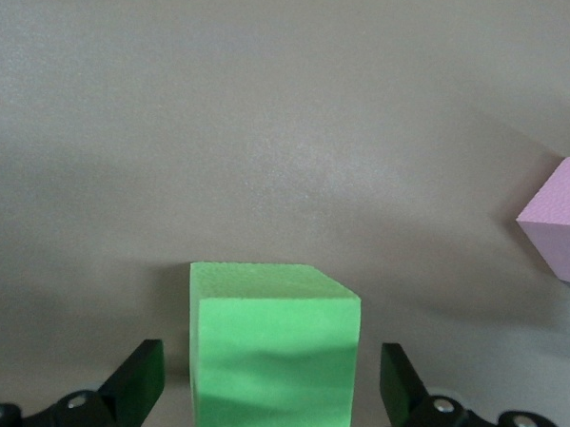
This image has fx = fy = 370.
[INFO] up-down alignment to the pink block at [558, 220], tool frame: Up 6 centimeters
[INFO] left/right shift for the pink block at [558, 220]: Right 16 centimeters
[INFO] axial distance tip to the pink block at [558, 220]: 5 centimeters
